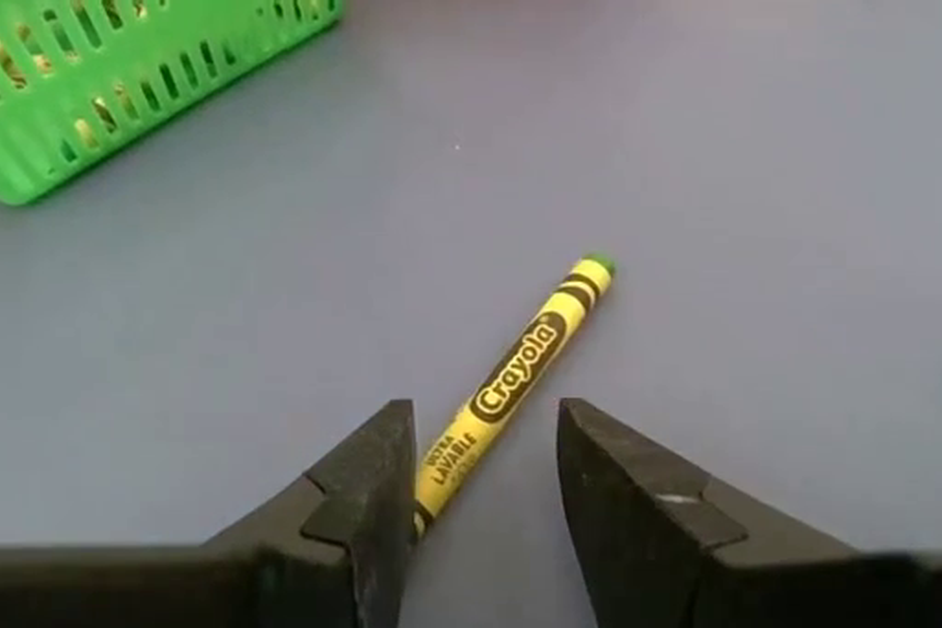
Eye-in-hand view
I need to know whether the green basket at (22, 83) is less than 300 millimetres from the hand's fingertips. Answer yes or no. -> yes
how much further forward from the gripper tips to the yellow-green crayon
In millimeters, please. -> around 7 millimetres
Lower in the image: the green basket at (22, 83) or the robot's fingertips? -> the robot's fingertips
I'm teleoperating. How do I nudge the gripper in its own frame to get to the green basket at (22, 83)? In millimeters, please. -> 113 millimetres to the left, then 61 millimetres up, then 65 millimetres forward
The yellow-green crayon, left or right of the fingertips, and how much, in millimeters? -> 3 millimetres to the left
